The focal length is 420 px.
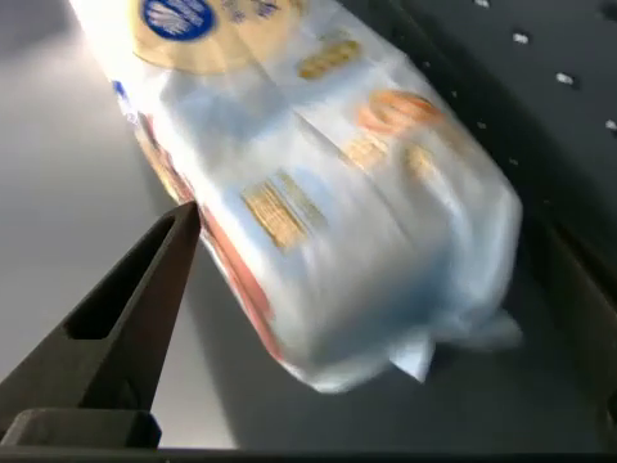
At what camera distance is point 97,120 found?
254 millimetres

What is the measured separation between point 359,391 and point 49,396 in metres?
0.13

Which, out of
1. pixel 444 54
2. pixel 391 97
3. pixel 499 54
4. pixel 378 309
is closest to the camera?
pixel 378 309

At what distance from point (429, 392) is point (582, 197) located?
0.320 ft

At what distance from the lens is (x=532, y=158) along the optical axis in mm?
170

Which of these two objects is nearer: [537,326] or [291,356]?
[291,356]

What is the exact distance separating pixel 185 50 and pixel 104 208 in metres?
0.13

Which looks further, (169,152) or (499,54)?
(499,54)

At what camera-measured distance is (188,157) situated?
0.365 ft

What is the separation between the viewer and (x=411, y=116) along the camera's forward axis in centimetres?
11.3

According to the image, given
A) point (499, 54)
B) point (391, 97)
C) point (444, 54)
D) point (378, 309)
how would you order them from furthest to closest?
point (444, 54)
point (499, 54)
point (391, 97)
point (378, 309)

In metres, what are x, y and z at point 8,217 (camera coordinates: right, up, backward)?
(-0.155, 0.007, -0.229)

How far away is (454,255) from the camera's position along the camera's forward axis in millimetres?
95

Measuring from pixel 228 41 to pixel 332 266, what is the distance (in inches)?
3.14

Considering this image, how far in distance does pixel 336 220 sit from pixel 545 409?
0.460ft

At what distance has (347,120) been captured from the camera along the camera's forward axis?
0.11 metres

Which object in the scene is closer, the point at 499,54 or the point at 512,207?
the point at 512,207

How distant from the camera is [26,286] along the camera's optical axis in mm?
211

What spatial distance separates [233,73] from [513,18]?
10.6 cm

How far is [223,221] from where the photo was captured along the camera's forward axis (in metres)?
0.10

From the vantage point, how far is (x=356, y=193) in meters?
0.10

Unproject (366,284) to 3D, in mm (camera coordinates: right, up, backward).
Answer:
(13, -11, -90)

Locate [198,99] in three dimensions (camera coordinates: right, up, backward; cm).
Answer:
(-3.0, 3.6, -12.0)
